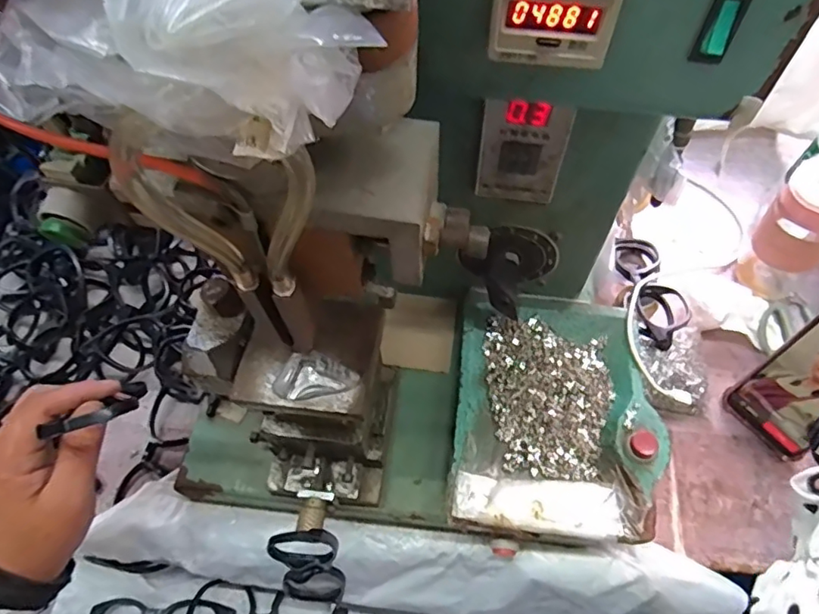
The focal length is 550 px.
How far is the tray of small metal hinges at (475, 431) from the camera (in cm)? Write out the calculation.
Edge pixels: (558, 299), (558, 542)
Real size: about 19.2 cm
Apparent size = 542 - 299 = 243 px
Depth = focal length * real size / apparent size = 550 * 19.2 / 243 = 43.5 cm
